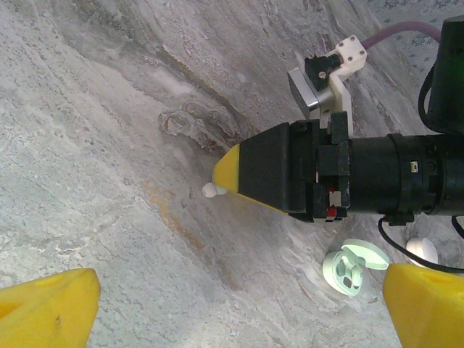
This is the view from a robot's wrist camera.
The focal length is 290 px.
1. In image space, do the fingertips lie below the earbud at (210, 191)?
Yep
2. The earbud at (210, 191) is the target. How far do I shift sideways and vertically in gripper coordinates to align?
0.024 m left, then 0.045 m down
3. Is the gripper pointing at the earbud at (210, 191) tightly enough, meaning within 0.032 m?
Nope
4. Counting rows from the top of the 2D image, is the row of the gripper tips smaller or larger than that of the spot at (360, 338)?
Smaller
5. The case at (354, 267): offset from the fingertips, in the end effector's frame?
0.133 m right, then 0.164 m down, then 0.180 m forward
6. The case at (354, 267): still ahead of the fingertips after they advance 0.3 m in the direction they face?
Nope
